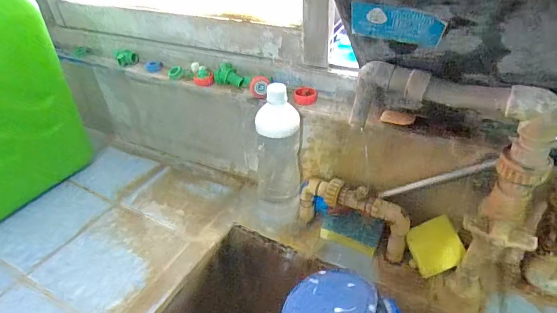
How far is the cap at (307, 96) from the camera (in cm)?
65.5
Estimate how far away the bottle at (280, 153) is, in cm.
64.4
